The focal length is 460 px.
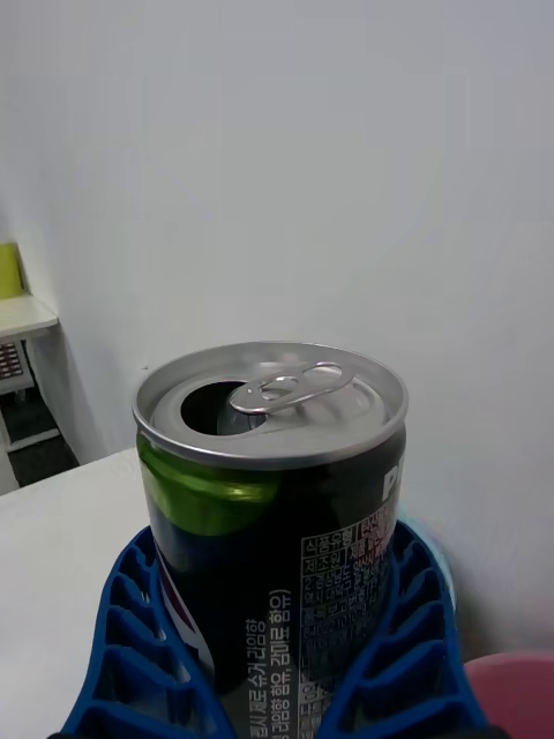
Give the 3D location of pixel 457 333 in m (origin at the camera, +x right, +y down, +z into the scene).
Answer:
(0.096, -0.021, 0.235)

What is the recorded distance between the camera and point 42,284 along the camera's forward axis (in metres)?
1.422

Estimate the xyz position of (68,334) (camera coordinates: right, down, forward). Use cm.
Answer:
(-56.4, -10.8, 125.4)

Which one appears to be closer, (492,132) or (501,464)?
(492,132)

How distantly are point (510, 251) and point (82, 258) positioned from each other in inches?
32.96

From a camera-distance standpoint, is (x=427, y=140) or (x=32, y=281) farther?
(x=32, y=281)

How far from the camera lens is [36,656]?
467 mm

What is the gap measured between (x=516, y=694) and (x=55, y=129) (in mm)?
952

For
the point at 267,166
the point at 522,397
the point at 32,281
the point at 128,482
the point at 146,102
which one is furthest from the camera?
the point at 32,281

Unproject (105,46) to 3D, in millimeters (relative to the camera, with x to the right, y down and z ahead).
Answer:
(-190, -372, 511)

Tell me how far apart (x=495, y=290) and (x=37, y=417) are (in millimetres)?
3159

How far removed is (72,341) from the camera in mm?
1228

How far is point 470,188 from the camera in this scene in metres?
0.208

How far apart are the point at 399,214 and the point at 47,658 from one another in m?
0.535

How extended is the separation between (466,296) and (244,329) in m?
0.230

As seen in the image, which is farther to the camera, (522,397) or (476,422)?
(476,422)

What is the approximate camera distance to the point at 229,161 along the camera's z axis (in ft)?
1.198

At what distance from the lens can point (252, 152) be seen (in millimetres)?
335

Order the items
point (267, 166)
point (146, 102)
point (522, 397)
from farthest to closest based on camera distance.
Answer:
point (146, 102) → point (267, 166) → point (522, 397)

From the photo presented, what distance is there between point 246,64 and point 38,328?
1.317 meters

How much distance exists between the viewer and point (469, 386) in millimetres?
238

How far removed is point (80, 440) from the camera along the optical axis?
1670 mm

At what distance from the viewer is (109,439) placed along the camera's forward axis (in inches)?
46.18
